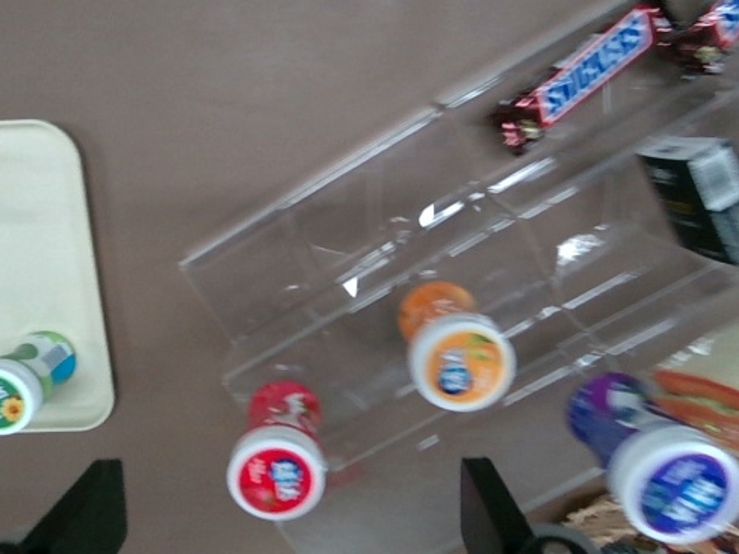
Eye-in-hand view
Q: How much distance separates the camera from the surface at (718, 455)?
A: The camera depth at the surface at (718, 455) is 27.9 cm.
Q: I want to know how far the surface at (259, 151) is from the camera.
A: From the lens, the surface at (259, 151) is about 45.5 cm away.
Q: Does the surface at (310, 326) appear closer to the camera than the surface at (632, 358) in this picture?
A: No
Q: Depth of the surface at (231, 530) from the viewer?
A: The camera is separated from the surface at (231, 530) by 54.5 cm.
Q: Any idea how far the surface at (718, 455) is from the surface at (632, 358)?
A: The actual distance between the surface at (718, 455) and the surface at (632, 358) is close to 8.3 cm.
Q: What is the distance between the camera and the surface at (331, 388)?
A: Seen from the camera, the surface at (331, 388) lies at a depth of 51.2 cm.
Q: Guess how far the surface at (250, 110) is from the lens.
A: The camera depth at the surface at (250, 110) is 44.6 cm.
